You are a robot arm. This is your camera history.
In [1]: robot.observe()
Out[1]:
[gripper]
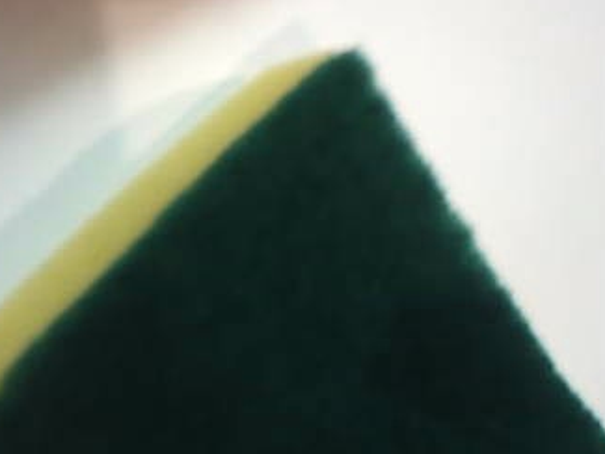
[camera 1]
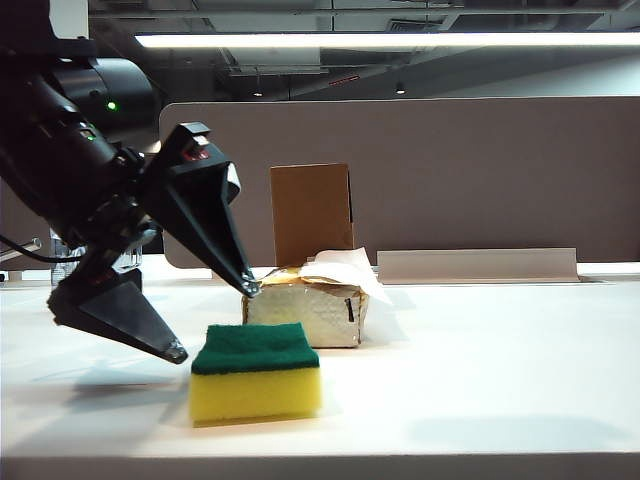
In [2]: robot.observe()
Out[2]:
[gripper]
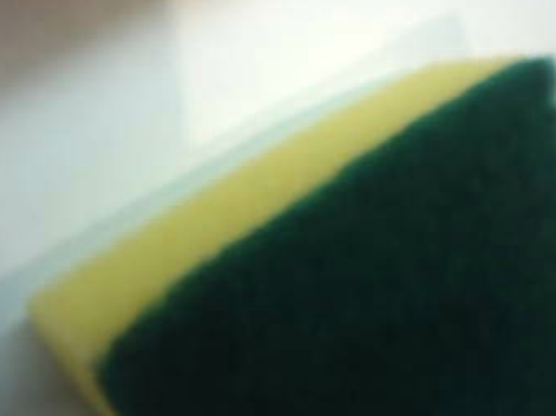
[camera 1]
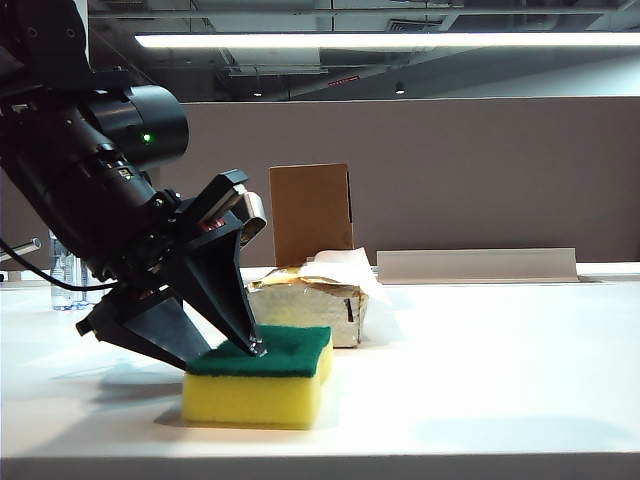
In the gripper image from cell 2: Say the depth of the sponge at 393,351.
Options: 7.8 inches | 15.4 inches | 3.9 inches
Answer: 3.9 inches
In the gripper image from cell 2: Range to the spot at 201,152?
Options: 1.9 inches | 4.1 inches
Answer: 4.1 inches
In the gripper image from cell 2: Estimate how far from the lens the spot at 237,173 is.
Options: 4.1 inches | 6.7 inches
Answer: 4.1 inches
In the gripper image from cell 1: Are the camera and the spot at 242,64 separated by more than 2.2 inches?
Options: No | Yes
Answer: Yes
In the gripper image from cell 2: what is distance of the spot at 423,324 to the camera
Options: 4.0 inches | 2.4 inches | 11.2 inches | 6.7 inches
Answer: 4.0 inches
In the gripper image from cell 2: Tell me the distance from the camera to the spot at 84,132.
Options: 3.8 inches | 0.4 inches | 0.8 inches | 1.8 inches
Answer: 3.8 inches
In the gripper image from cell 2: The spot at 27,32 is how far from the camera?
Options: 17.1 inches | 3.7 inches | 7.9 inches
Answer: 3.7 inches
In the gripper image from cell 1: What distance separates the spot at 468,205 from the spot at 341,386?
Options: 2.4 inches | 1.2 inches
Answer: 2.4 inches
